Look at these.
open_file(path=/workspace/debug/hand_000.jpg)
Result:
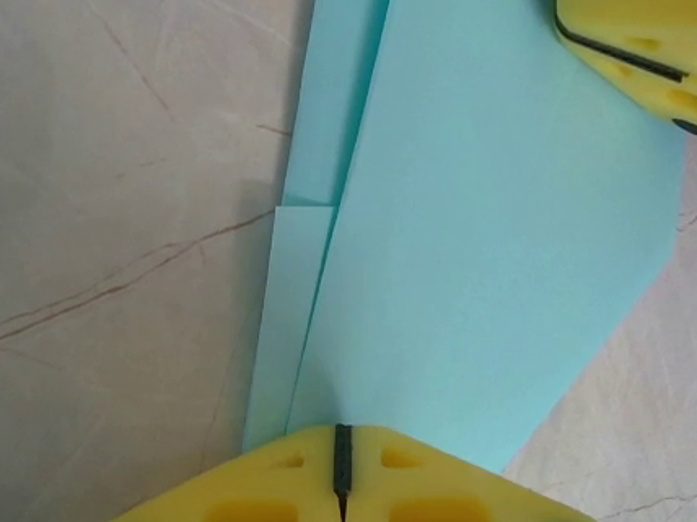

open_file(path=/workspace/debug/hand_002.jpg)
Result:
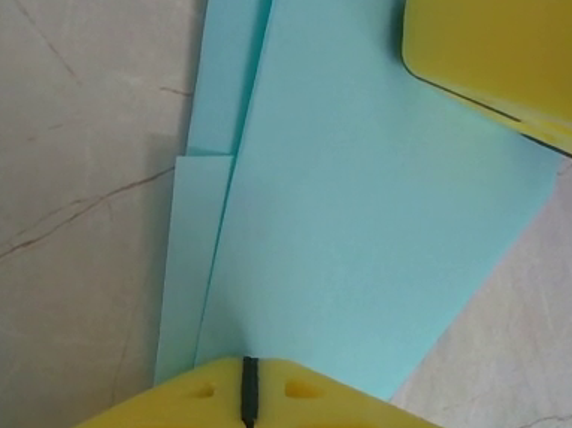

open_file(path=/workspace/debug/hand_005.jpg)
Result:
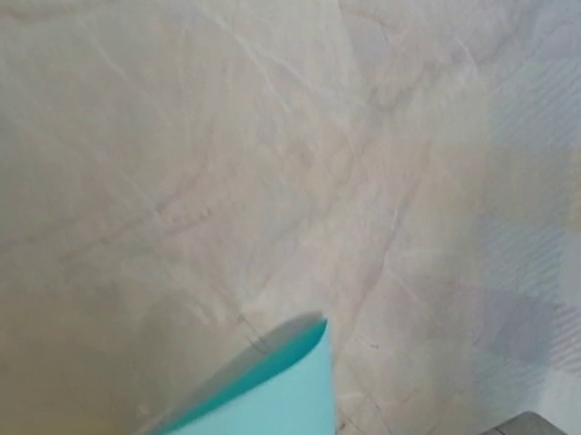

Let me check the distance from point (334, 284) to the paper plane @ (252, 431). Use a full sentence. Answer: In the real scene, point (334, 284) and the paper plane @ (252, 431) are separated by 3.9 cm, point to point.
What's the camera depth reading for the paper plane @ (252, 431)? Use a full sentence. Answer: The paper plane @ (252, 431) appears at a camera distance of 11.4 cm.
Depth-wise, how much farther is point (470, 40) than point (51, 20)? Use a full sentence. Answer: Relative to point (51, 20), point (470, 40) is further back by 10.7 cm.
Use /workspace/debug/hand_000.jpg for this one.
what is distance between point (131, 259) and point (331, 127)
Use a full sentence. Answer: The distance from point (131, 259) to point (331, 127) is 3.1 cm.
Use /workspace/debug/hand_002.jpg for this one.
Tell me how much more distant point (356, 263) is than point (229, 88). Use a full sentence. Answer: Depth-wise, point (356, 263) exceeds point (229, 88) by 2.3 cm.
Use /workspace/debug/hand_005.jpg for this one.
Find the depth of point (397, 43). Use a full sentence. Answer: The distance between the lens and point (397, 43) is 14.1 cm.
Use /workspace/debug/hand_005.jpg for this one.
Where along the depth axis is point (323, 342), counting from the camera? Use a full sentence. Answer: Point (323, 342) lies at roughly 13.2 cm from the camera.
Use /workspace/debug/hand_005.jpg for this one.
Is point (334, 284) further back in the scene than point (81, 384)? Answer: Yes.
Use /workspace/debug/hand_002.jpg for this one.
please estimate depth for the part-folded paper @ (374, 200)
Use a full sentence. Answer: The camera sees the part-folded paper @ (374, 200) at a depth of 10.6 cm.
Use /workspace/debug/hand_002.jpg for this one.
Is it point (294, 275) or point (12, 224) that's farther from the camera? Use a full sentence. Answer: Comparing how far point (294, 275) and point (12, 224) are from the camera, the farther is point (294, 275).
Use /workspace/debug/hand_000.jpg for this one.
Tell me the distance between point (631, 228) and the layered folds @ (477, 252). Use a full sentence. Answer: The estimated distance from the layered folds @ (477, 252) to point (631, 228) is 4.4 cm.
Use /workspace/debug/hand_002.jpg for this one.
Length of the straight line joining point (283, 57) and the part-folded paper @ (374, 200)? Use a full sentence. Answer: From point (283, 57) to the part-folded paper @ (374, 200) it is 3.2 cm.
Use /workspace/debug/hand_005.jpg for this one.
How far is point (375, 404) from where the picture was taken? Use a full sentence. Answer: The distance from the camera to point (375, 404) is 16.0 cm.
